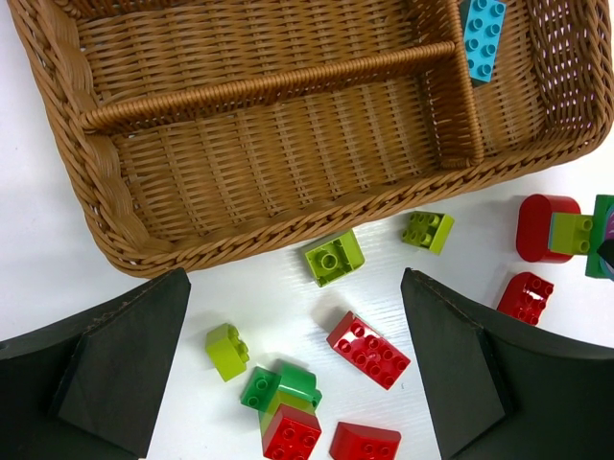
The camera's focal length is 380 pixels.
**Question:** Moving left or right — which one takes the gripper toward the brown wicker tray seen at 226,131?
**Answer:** left

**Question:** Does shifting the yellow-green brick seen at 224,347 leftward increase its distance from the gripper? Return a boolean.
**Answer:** true

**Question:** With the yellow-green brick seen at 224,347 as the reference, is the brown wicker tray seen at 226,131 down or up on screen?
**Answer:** up

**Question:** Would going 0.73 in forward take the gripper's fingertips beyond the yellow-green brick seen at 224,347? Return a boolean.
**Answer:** false

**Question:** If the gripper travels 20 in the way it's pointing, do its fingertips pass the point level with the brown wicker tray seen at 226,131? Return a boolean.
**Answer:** true

